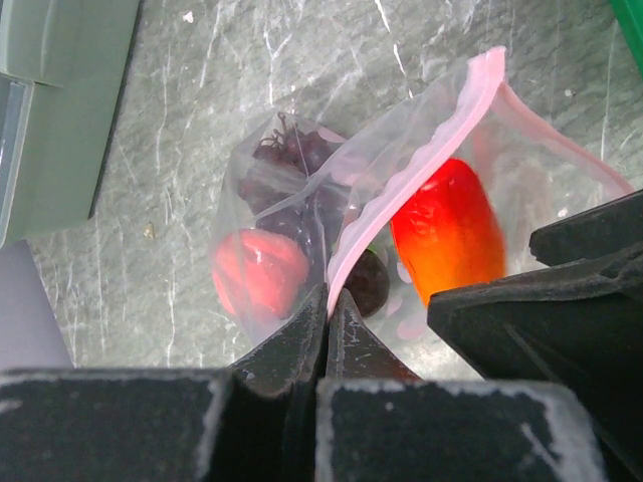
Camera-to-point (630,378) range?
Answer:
84 millimetres.
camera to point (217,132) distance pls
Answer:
448 millimetres.
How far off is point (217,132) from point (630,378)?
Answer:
424 millimetres.
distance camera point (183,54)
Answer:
450 millimetres.
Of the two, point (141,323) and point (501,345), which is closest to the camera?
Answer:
Point (501,345).
